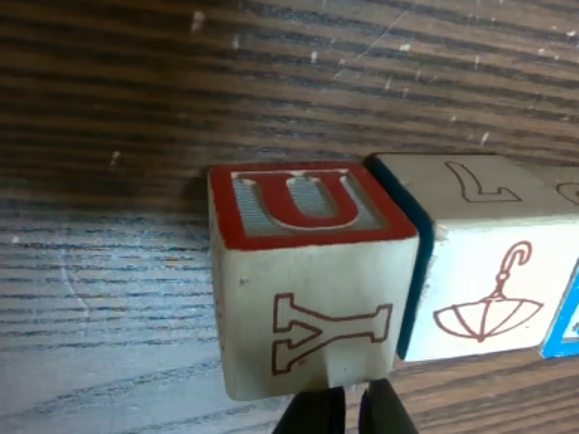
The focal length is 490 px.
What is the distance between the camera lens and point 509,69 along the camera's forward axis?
0.094 m

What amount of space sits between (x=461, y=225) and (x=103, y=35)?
2.51 inches

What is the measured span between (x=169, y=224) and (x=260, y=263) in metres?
0.035

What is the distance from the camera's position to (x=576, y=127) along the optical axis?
10.4 centimetres

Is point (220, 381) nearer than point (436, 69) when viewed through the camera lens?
No

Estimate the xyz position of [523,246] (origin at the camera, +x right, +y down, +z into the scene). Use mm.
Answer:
(39, 5, 78)

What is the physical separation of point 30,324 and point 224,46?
6.8cm

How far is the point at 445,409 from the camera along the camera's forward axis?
0.479 feet

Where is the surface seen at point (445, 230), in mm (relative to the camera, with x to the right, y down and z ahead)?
(25, 2, 74)

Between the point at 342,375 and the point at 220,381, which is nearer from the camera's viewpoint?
the point at 342,375

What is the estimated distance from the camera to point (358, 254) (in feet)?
0.232

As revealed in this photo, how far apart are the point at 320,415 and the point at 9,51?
2.90 inches

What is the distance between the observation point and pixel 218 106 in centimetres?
8.8

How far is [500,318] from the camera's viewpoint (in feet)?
0.278

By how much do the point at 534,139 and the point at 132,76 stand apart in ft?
0.272

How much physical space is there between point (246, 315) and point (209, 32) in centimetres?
4.6

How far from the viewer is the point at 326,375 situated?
0.267ft

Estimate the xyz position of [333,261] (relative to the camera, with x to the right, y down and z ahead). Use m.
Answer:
(0.007, 0.007, 0.071)

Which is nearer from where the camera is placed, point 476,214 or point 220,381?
point 476,214

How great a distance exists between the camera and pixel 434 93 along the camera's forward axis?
94 millimetres

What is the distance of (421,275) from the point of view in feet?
0.257
